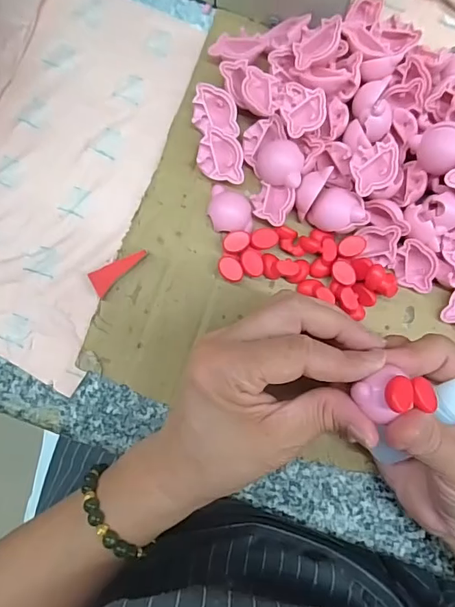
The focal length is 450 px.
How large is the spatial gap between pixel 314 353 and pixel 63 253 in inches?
6.91

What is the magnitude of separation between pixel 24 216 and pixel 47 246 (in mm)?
26

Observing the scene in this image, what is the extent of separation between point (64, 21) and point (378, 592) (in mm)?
463

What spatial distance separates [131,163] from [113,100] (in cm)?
4.6

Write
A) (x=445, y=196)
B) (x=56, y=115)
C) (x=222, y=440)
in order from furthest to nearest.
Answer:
(x=56, y=115) → (x=445, y=196) → (x=222, y=440)

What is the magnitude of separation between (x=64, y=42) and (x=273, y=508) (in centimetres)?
33.6

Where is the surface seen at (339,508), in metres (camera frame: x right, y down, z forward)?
(0.071, 0.129, 0.282)

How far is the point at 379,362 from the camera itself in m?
0.212

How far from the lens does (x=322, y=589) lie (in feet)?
0.980

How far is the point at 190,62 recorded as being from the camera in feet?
1.020

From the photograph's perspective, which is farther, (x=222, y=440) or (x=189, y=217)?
(x=189, y=217)

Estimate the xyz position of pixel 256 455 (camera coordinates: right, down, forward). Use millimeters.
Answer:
(14, 71, 211)

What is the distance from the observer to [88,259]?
11.35 inches

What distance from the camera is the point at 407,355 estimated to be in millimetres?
224

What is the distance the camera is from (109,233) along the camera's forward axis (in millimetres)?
292

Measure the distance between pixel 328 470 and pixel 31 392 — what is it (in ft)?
0.629

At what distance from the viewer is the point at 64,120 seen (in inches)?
11.85

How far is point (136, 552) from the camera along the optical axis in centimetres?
23.4

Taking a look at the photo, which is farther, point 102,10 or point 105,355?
point 102,10

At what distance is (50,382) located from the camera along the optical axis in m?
0.275

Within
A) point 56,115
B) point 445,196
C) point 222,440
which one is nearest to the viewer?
point 222,440

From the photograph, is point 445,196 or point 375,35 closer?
point 445,196

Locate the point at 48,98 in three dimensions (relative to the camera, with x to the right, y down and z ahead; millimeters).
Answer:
(-120, -137, 302)
